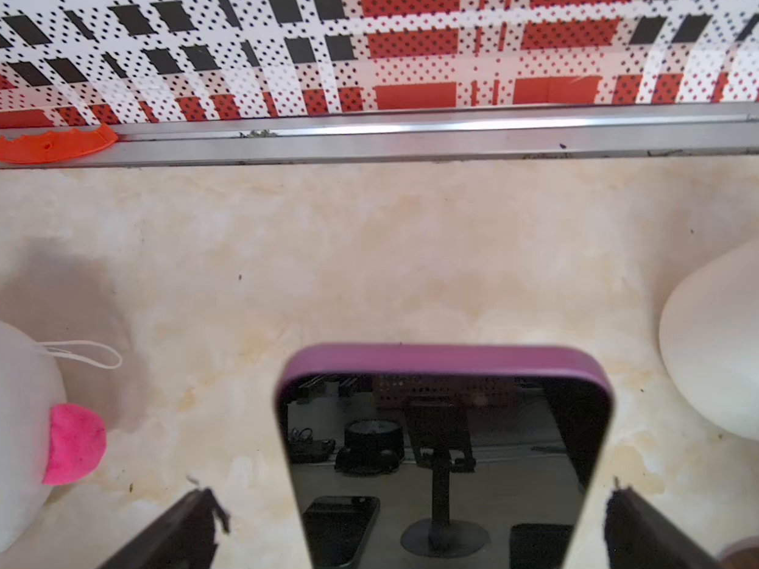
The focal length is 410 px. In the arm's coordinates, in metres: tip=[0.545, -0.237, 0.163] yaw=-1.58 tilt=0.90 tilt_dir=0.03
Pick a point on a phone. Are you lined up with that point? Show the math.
Phone: pixel (337, 517)
Spot straight below the gripper: (406, 517)
Gap right in the picture ≈ -0.018 m
Gap up in the picture ≈ 0.000 m
Picture right, in the arm's axes = (cos(yaw), sin(yaw)) = (cos(-1.58), sin(-1.58)) = (-0.009, -1.000)
Picture up, in the arm's axes = (-sin(yaw), cos(yaw)) = (1.000, -0.009)
Move = gap right × picture right + gap up × picture up = -0.018 × (-0.009, -1.000) + 0.000 × (1.000, -0.009) = (0.000, 0.018) m
Target = tip + move = (0.545, -0.237) + (0.000, 0.018) = (0.545, -0.219) m
Length of the move = √(0.000² + 0.018²) = 0.018 m
Lined up (within 0.02 m)? 0.018 < 0.02, so yes
